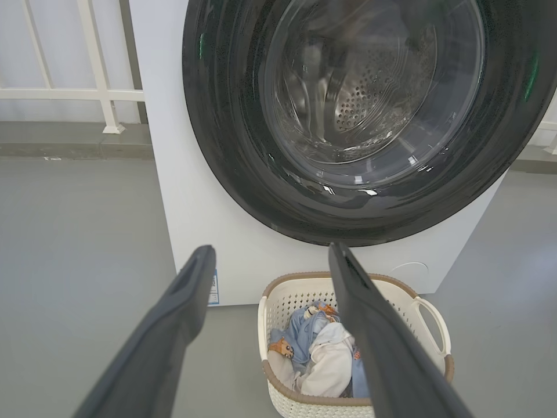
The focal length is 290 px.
The distance from the door at <234, 146> to the surface at <173, 73> is 11.1 cm.
The camera is separated from the surface at <40, 395> by 44.4 cm.
The surface at <11, 256> appears at a camera distance of 68.0 cm.
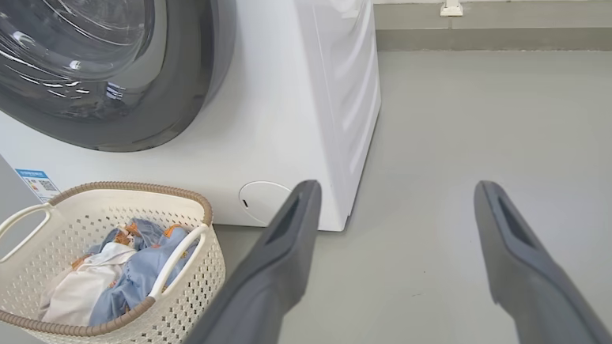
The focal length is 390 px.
The distance from the surface at <79, 85> to the low kerb at <590, 39> is 119.6 cm.
The camera is separated from the surface at <79, 85> by 53.7 cm.
The surface at <319, 120> appears at a camera distance of 49.5 cm.
